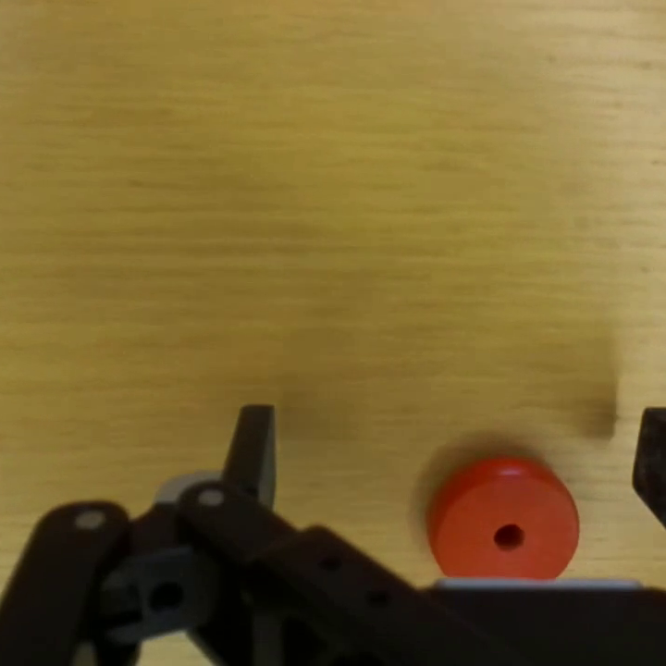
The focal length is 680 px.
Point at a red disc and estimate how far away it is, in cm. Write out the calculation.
Pixel: (501, 524)
Edge pixels: (428, 516), (578, 519)
Size in pixels = sqrt((578 - 428)**2 + (519 - 516)**2) = 150 px
True size ~ 3.7 cm
Distance = focal length * true size / size in pixels = 680 * 3.7 / 150 = 16.8 cm
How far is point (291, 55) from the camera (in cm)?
14.4
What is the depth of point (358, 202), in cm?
15.4
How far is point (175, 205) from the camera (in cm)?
15.2
